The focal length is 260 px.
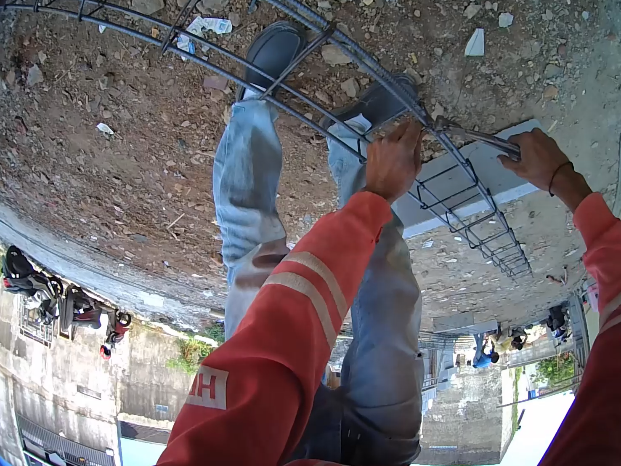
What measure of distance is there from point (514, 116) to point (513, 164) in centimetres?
45.9

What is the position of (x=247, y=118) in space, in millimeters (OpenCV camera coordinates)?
(-132, -234, 483)

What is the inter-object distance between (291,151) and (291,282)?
2.008 feet

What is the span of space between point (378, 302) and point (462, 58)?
59.9 centimetres

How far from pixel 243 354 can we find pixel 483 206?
0.755 meters

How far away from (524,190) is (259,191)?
2.444ft

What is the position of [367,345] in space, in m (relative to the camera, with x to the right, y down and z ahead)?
(0.089, 0.179, 0.374)

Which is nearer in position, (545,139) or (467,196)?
(545,139)

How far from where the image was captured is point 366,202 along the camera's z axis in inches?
14.09

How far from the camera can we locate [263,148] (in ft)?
1.640

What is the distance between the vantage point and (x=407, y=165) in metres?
0.353

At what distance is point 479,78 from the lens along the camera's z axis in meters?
0.477

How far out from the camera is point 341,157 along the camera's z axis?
573 mm

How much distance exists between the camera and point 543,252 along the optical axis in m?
1.363

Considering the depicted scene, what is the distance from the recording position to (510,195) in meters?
0.584

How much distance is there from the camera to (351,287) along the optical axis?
29.9 cm

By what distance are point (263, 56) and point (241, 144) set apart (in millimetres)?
195

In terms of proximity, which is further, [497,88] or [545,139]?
[497,88]

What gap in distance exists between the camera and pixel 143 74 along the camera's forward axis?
49.2 cm

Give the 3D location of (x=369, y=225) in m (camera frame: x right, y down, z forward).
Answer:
(0.079, -0.010, 0.341)
